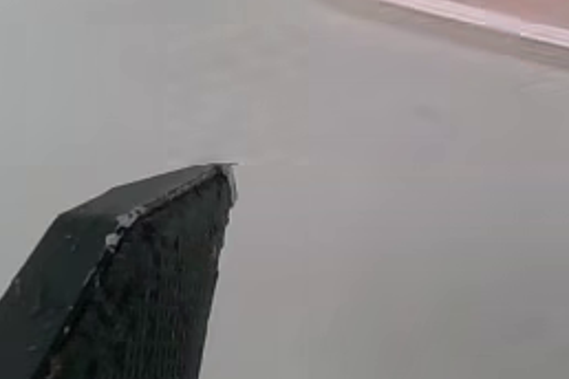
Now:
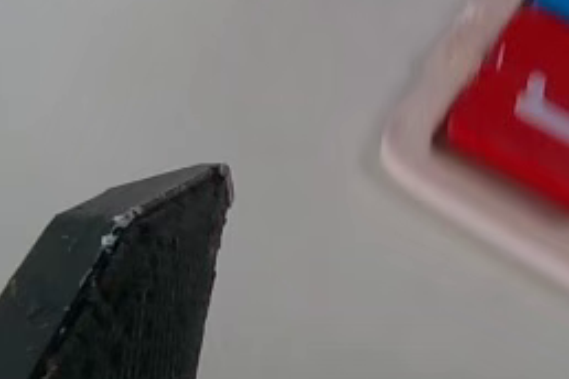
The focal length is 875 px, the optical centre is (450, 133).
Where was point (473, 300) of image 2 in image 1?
[480, 105]
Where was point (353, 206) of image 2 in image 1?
[311, 38]
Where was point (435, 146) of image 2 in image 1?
out of view
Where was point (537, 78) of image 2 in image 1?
out of view
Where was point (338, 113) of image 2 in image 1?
out of view
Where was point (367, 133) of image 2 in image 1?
out of view
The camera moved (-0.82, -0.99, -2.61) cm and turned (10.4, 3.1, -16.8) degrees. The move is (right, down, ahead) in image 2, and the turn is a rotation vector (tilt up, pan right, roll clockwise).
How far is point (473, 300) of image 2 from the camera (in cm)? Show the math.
Same point in image 1: (480, 105)
Lens distortion: small
Without the rotation = (480, 105) rotated by (-10.4, -3.1, 16.8) degrees = (417, 266)
Shift in x = 417 - 473 = -56 px
Pixels from centre = 417 - 450 = -33 px
Depth = (focal length * move right - pixels from centre * move ahead) / shift = (875 * (-0.82) - (-33) * (-2.61)) / (-56) = (-717.5 - 86.13) / (-56) = -803.63 / (-56) = 14.4 cm
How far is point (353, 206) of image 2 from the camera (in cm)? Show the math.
Same point in image 1: (311, 38)
Lens distortion: small
Without the rotation = (311, 38) rotated by (-10.4, -3.1, 16.8) degrees = (274, 152)
Shift in x = 274 - 353 = -79 px
Pixels from centre = 274 - 450 = -176 px
Depth = (focal length * move right - pixels from centre * move ahead) / shift = (875 * (-0.82) - (-176) * (-2.61)) / (-79) = (-717.5 - 459.36) / (-79) = -1176.86 / (-79) = 14.9 cm
